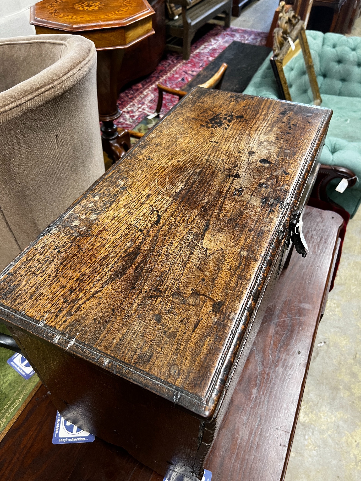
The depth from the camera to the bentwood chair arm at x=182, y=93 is 2.03 metres.
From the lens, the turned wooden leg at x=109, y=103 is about 1.85 metres away.
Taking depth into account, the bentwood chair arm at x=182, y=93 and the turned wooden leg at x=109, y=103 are 0.37 metres apart.
